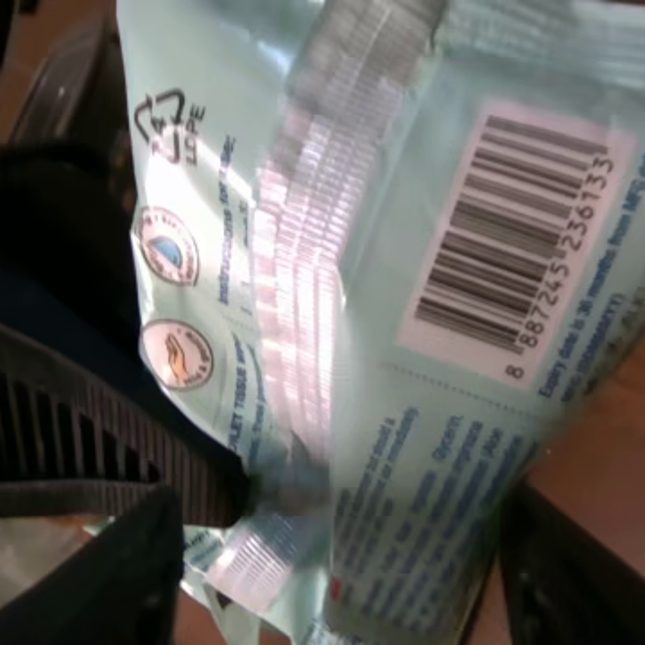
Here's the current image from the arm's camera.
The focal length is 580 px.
- Does dragging the barcode rightward take it away from the middle of the image?
= yes
- Viewed in portrait after an anticlockwise quarter-turn, does the packet at (452, 180) lie toward the top or bottom?
= top
